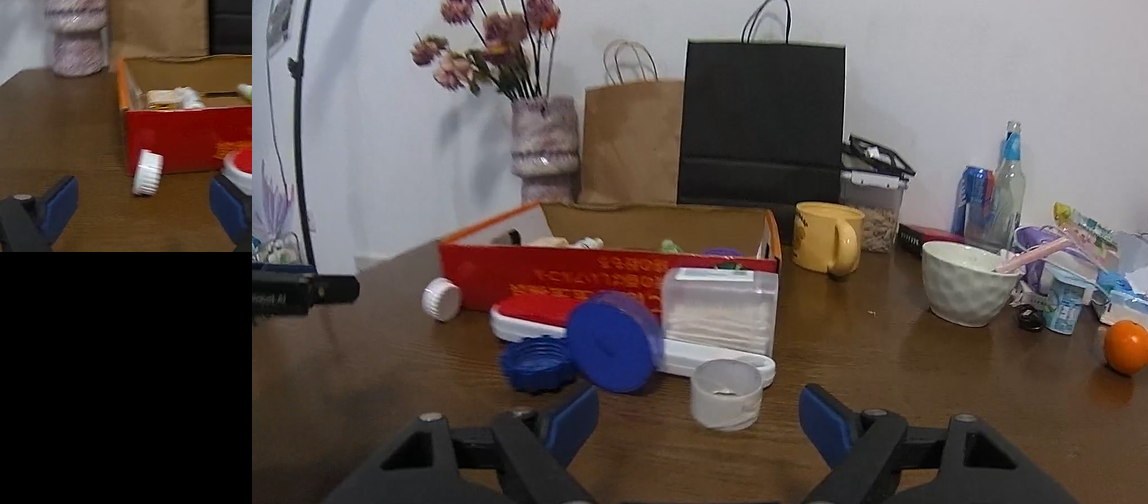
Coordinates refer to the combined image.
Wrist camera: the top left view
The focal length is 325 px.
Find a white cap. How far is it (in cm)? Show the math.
Pixel: (148, 172)
Edge pixels: (143, 195), (152, 153)
Size in the image = sqrt((152 - 143)^2 + (195 - 153)^2) = 43 px
True size: about 3.8 cm
Depth = focal length * true size / size in the image = 325 * 3.8 / 43 = 28.7 cm
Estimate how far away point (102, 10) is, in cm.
64.1
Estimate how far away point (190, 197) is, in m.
0.279
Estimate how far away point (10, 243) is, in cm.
7.1
